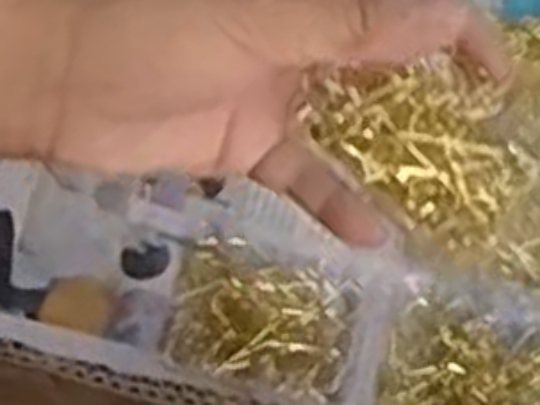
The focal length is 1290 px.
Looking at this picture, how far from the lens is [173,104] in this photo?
1.171ft

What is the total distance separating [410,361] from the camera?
0.488m

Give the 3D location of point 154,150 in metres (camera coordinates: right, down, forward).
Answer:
(-0.034, -0.015, 0.377)

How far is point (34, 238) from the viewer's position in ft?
1.637

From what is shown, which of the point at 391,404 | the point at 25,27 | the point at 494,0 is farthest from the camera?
the point at 494,0

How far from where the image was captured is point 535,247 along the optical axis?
19.92 inches

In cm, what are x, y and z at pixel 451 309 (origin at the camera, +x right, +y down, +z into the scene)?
(7.0, 4.1, 49.7)

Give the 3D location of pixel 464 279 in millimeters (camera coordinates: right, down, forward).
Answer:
(76, 30, 504)

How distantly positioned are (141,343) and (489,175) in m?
0.163

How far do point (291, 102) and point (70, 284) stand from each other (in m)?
0.147

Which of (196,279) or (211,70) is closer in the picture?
(211,70)

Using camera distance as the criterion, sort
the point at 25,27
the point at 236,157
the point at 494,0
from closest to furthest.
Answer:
the point at 25,27
the point at 236,157
the point at 494,0

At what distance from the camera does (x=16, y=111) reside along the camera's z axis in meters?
0.356

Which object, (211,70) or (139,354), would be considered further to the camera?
(139,354)

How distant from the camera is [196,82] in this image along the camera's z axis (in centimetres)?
35.3

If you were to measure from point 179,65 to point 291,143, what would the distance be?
0.055 metres

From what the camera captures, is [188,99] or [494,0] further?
[494,0]

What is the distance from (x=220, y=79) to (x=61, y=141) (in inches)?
1.92

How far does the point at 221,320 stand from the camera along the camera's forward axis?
48.5 centimetres

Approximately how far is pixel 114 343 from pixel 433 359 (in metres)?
0.121

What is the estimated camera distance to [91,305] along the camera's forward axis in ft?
1.606

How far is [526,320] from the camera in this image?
502mm
